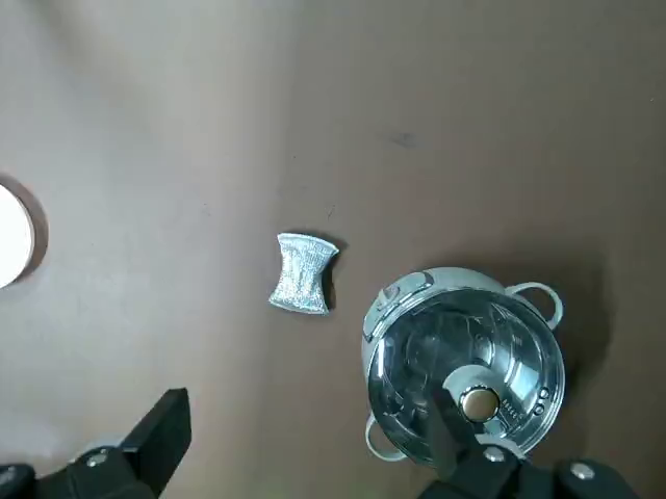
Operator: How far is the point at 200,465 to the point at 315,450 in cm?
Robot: It's about 20 cm.
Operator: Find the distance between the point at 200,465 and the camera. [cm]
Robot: That's 68 cm.
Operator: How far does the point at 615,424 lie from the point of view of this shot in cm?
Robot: Roughly 63 cm from the viewpoint.
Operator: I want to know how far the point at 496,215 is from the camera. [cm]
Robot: It's about 60 cm away.
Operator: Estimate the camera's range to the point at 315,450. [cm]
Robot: 66 cm or so.
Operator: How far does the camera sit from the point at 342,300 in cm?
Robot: Around 63 cm.
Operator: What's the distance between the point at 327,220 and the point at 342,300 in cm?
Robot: Estimated: 13 cm.
